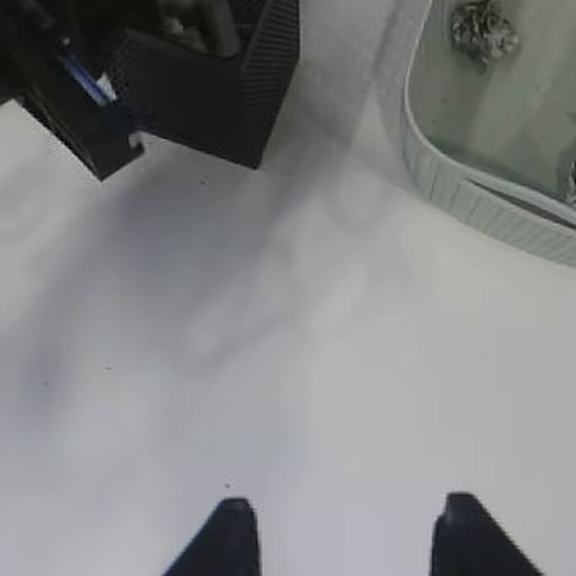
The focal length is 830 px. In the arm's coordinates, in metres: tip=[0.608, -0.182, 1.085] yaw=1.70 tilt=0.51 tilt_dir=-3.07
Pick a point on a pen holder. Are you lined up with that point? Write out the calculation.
Pen holder: at (216, 105)
Where the gripper would land: (312, 445)
Offset right in the image ≈ -0.043 m
Offset up in the image ≈ 0.155 m
Image right, in the arm's axes = (cos(yaw), sin(yaw)) = (cos(1.70), sin(1.70)) = (-0.129, 0.992)
Image up, in the arm's axes = (-sin(yaw), cos(yaw)) = (-0.992, -0.129)
Move = offset right * image right + offset up * image up = -0.043 * (-0.129, 0.992) + 0.155 * (-0.992, -0.129) = (-0.148, -0.063) m
New position = tip + move = (0.608, -0.182) + (-0.148, -0.063) = (0.460, -0.245) m
Distance to move = sqrt((-0.148)^2 + (-0.063)^2) = 0.161 m
Lined up (within 0.02 m)? 0.161 >= 0.02, so no
